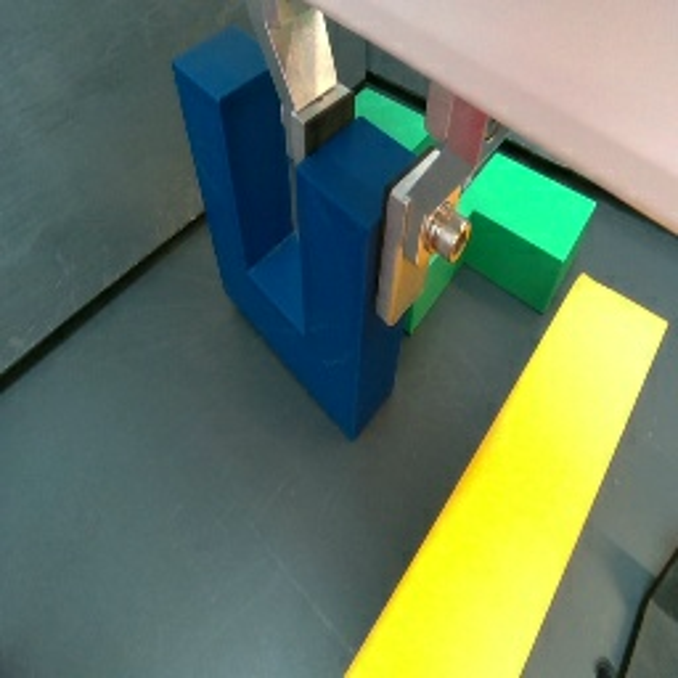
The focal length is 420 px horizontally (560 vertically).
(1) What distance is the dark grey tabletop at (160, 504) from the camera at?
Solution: From where the picture was taken, the dark grey tabletop at (160, 504) is about 18.4 cm away.
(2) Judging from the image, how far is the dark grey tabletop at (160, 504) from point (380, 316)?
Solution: A straight line from the dark grey tabletop at (160, 504) to point (380, 316) would be 11.7 cm long.
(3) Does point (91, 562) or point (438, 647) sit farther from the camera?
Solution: Of point (91, 562) and point (438, 647), the one with the larger depth is point (91, 562).
